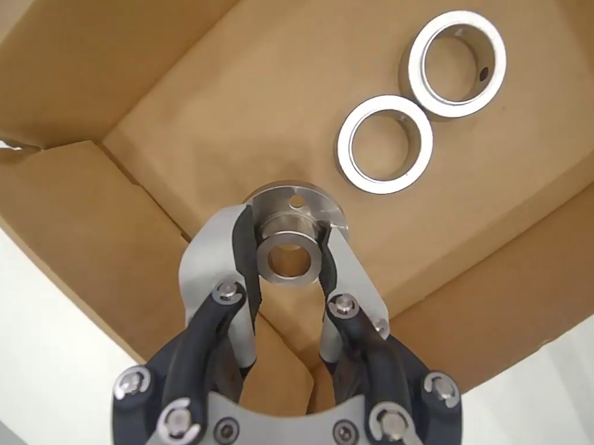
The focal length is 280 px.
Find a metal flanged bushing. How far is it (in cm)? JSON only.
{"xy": [468, 26], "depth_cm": 12.9}
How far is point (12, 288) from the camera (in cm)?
19.5
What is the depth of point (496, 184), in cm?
15.8
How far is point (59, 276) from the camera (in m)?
0.11
